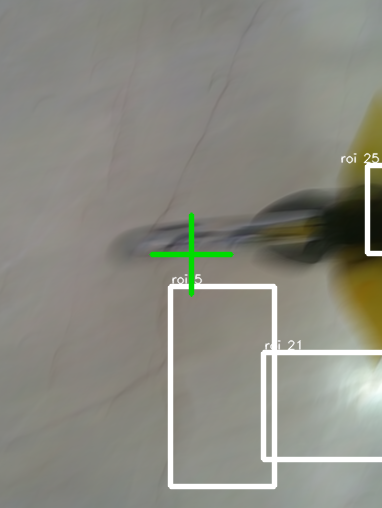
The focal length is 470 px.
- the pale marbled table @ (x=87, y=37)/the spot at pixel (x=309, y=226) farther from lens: pale marbled table @ (x=87, y=37)
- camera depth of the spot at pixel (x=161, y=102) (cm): 11.8
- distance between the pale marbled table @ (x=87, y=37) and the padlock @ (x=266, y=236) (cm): 7.4
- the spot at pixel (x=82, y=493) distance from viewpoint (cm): 11.9
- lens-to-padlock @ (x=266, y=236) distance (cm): 7.7
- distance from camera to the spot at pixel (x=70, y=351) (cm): 11.7
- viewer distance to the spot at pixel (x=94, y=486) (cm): 11.9
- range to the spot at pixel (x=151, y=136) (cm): 11.8
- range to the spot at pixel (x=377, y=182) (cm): 7.5
